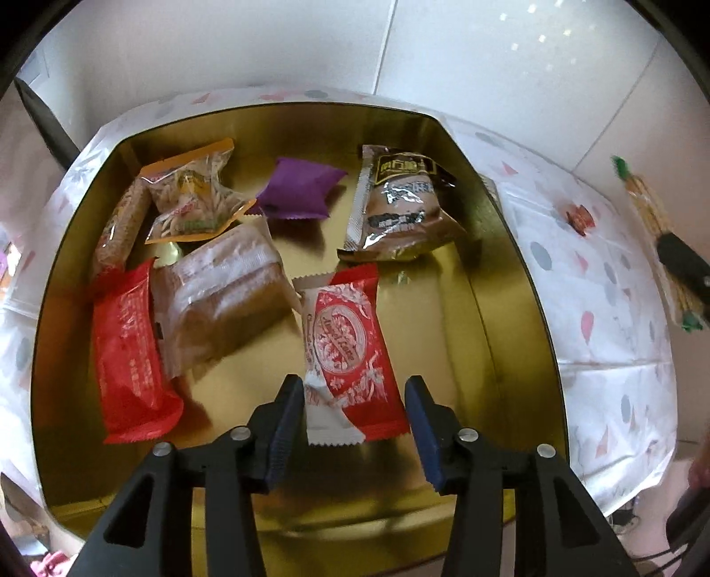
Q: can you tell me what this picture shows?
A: a black two-fingered gripper reaches into a gold-coloured tray holding several wrapped snacks, on a white cloth with a pattern of small grey and pink shapes.
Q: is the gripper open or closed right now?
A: the gripper is open, with its two fingers spread apart.
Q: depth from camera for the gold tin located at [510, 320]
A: 0.144 metres
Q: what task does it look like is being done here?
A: picking up a wrapped snack
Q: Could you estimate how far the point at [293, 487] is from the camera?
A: 0.116 metres
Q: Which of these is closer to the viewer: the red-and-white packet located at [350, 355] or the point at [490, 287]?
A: the red-and-white packet located at [350, 355]
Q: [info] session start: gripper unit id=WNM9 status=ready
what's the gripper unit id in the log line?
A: WNM9
